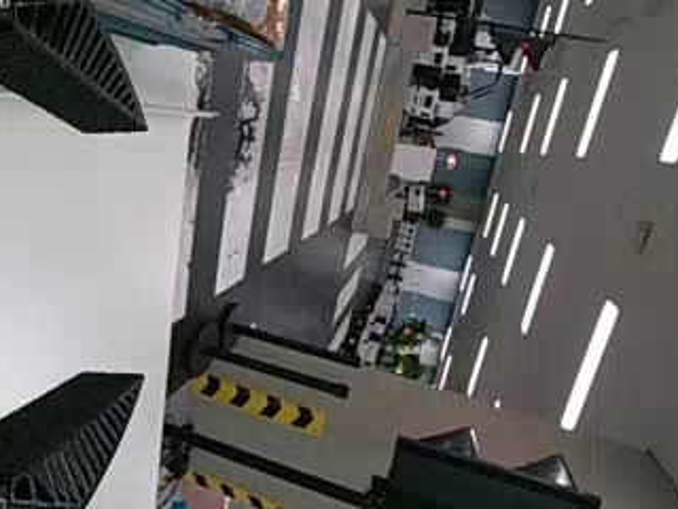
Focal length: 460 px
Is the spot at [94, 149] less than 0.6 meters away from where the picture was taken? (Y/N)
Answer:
Y
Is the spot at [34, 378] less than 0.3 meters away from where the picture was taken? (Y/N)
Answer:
N
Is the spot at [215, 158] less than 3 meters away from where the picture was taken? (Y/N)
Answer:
Y
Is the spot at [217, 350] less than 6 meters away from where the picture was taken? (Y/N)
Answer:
Y
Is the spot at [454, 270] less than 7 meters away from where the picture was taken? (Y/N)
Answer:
N
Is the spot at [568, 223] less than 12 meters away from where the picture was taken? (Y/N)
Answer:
Y
